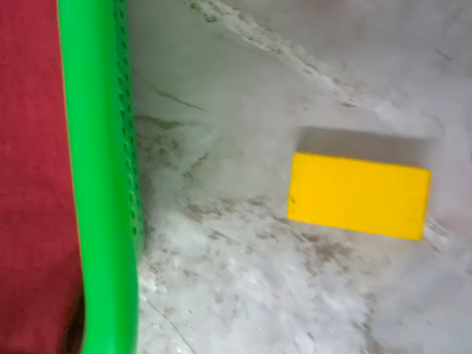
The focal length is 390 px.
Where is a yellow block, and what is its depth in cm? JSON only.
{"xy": [347, 194], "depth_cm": 17.5}
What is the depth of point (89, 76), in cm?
11.3
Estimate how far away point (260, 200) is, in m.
0.199
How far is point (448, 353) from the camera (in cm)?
18.1
